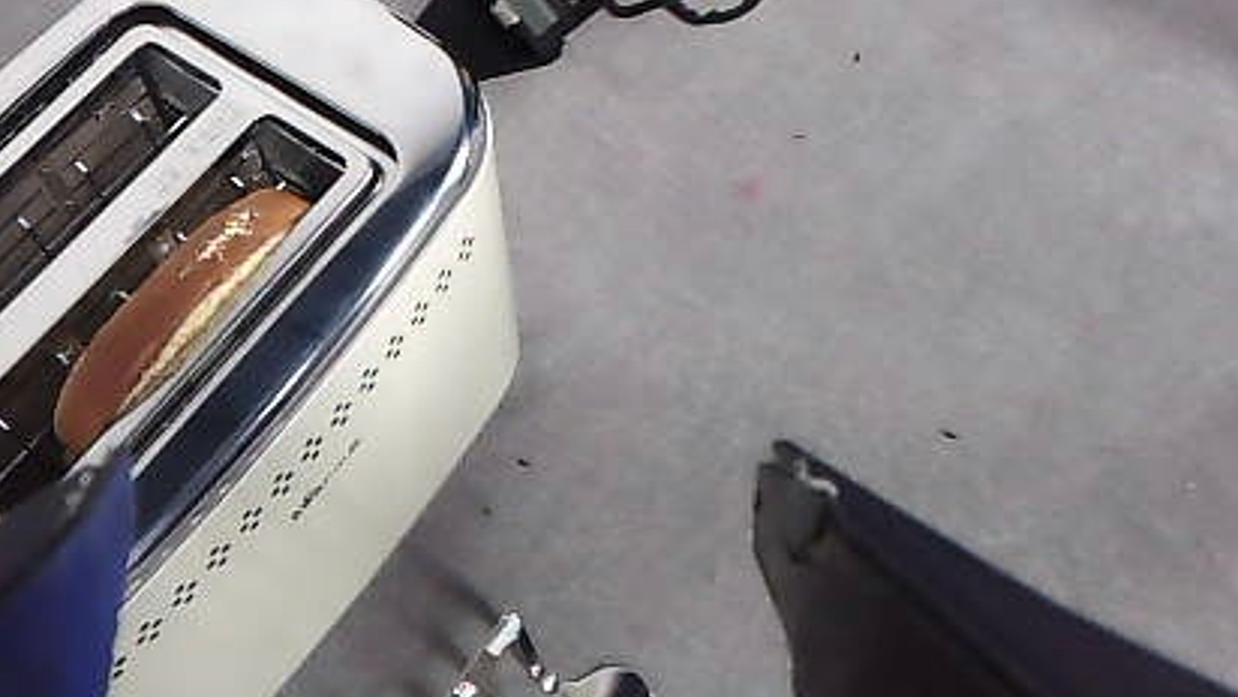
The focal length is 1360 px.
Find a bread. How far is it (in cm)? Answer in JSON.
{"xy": [157, 328], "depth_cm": 39.0}
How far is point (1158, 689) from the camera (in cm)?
8.5
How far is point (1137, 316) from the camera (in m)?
0.545
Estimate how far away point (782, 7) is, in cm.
65.0
